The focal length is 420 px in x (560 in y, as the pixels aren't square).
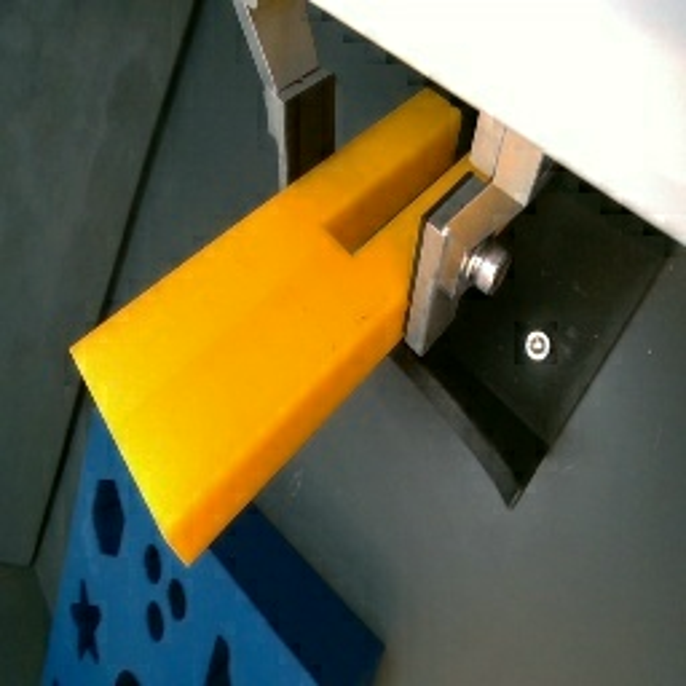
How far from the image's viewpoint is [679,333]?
6.37 inches

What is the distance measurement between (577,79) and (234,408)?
9.1cm

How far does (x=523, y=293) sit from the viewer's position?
18.6 cm

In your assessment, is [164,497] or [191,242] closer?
[164,497]

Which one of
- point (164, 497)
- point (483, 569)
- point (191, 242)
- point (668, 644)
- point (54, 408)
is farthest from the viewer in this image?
point (54, 408)

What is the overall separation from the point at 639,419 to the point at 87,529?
0.344m

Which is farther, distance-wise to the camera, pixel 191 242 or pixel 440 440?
pixel 191 242

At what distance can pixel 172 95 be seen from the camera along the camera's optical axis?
337mm

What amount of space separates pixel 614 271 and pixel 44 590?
1.812 feet

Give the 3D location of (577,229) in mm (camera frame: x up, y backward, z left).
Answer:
(37, -175, -102)

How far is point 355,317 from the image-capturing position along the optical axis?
0.421ft

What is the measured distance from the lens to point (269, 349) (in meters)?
0.121

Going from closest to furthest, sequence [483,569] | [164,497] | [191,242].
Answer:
[164,497], [483,569], [191,242]

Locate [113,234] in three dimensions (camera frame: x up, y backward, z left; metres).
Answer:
(0.072, -0.358, 0.190)

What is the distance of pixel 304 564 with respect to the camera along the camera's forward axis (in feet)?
0.841

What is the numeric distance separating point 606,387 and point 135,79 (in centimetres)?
35.0

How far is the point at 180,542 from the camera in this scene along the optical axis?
0.331ft

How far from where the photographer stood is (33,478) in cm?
42.3

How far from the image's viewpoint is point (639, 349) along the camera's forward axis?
0.169 metres

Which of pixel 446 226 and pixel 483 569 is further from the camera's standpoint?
pixel 483 569

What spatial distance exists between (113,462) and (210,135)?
0.622 ft

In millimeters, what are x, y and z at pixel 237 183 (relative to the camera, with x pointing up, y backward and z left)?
(86, -296, 69)

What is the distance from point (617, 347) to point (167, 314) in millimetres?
174
